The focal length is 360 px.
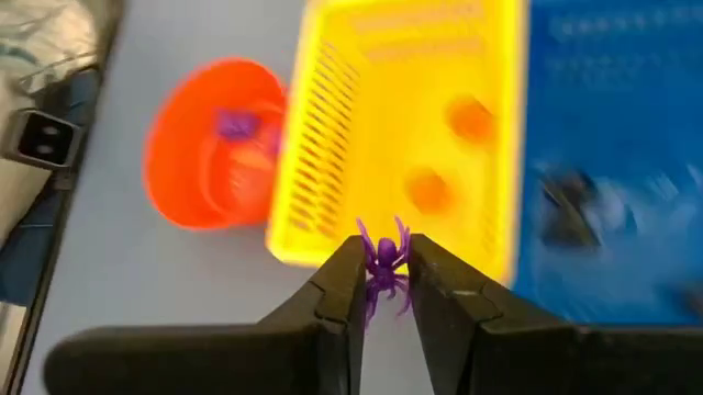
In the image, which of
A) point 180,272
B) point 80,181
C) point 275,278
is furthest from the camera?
point 80,181

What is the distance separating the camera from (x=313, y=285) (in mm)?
73

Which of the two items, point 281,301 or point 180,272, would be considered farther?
point 180,272

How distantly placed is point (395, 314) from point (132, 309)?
0.215 metres

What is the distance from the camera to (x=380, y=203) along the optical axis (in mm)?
222

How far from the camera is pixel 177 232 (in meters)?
0.283

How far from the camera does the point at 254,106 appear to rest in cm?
27.3

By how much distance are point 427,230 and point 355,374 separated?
0.135 m

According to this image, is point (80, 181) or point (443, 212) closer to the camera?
point (443, 212)

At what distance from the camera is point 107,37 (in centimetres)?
38.1

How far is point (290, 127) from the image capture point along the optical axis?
196mm

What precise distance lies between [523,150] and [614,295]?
0.084 meters

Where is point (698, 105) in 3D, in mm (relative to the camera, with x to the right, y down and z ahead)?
(172, -45, 174)

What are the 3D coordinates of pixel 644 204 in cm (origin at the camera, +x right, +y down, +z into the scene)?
(14.4, 0.3, 17.2)

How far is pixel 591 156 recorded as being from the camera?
0.186 m

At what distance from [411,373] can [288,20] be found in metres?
0.275

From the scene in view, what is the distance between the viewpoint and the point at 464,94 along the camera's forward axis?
0.714 ft

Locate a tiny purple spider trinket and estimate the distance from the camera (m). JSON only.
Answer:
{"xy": [385, 255], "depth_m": 0.093}
